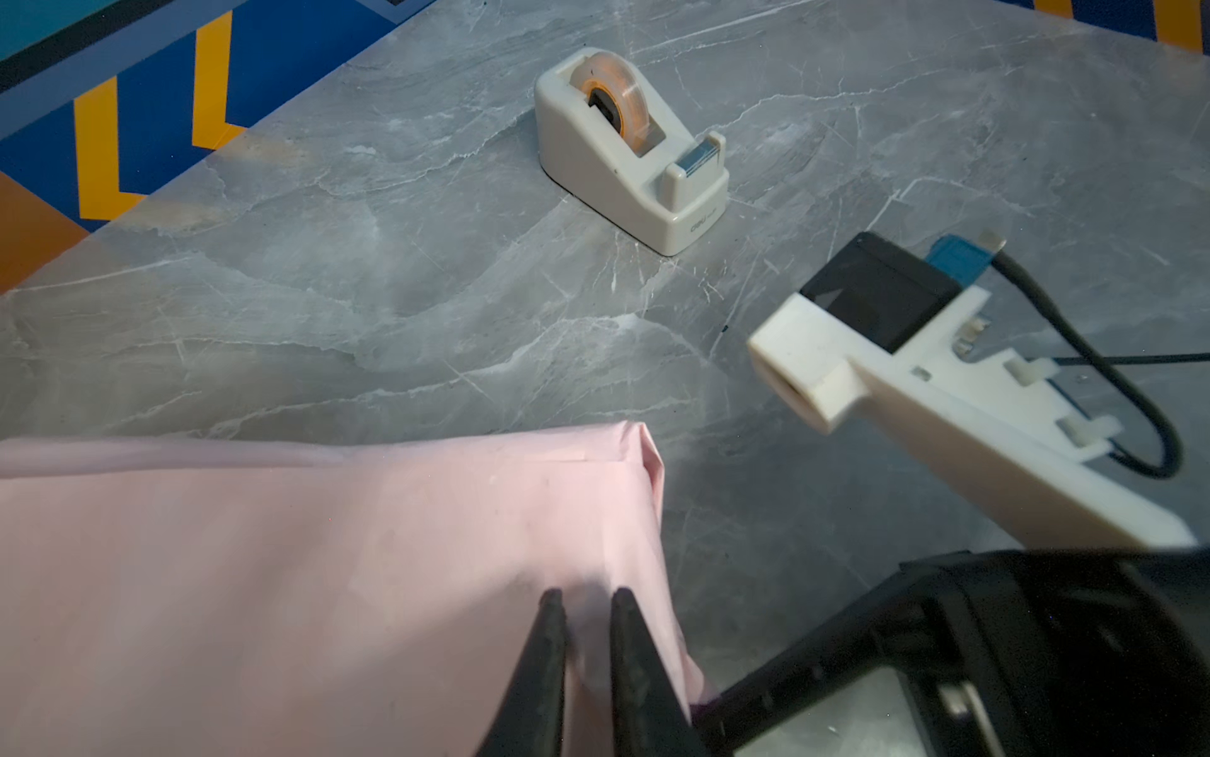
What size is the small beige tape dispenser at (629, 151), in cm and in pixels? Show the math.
Actual span ≈ 12.3 cm
Edge pixels: (537, 79), (717, 219)
Apparent span = √((717 - 537)² + (219 - 79)²) = 228 px
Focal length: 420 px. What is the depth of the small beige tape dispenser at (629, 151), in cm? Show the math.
Depth = focal length · actual span / apparent span = 420 · 12.3 / 228 = 22.7 cm
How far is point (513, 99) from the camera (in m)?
0.311
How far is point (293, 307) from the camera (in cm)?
24.4
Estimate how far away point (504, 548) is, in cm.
10.5
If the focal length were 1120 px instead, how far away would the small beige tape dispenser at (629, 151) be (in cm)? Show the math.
Depth = focal length · actual span / apparent span = 1120 · 12.3 / 228 = 60.4 cm
